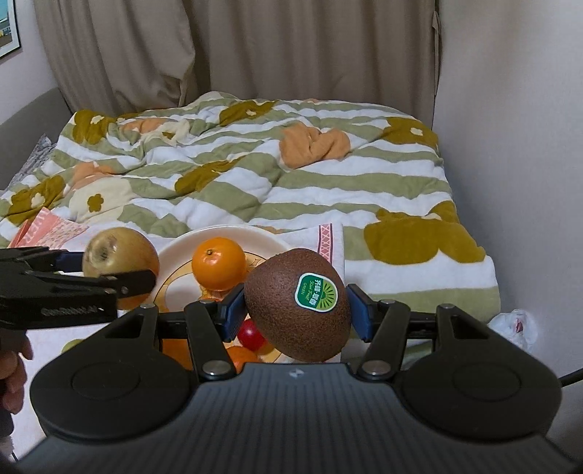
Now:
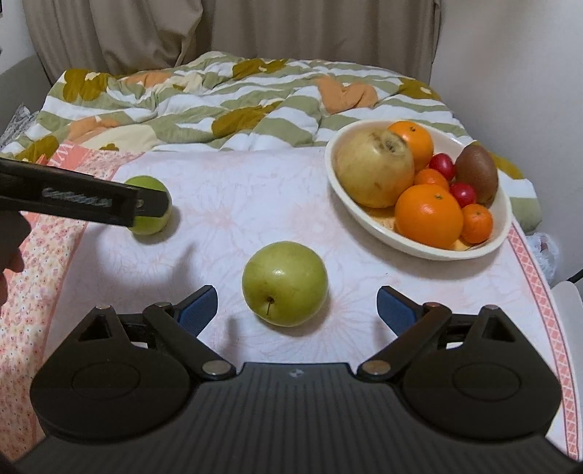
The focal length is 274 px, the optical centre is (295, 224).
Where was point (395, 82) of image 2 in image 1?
[379, 125]
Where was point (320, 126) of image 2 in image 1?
[274, 185]
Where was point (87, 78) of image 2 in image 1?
[93, 122]
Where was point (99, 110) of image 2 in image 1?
[99, 154]
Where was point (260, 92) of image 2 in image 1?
[231, 145]
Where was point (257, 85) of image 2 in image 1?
[235, 134]
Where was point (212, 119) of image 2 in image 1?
[179, 176]
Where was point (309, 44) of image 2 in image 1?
[306, 82]
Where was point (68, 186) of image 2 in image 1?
moved
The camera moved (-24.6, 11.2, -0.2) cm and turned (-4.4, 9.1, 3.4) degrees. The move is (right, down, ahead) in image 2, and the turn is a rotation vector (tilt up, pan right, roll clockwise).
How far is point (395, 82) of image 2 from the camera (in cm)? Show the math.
Same point in image 1: (379, 125)
Lens distortion: too large to triangulate
Depth ≈ 88.8 cm
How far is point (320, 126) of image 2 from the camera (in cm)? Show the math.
Same point in image 1: (274, 185)
Lens distortion: small
Without the rotation = (274, 185) rotated by (4.4, -9.1, -3.4) degrees = (226, 165)
Parallax in x = 226 − 320 = -94 px
Pixels from centre = 226 − 295 = -69 px
Depth = (focal length × move right − pixels from centre × move ahead) / parallax = (274 × (-24.6) − (-69) × (-0.2)) / (-94) = (-6740.4 − 13.8) / (-94) = -6754.2 / (-94) = 71.9 cm
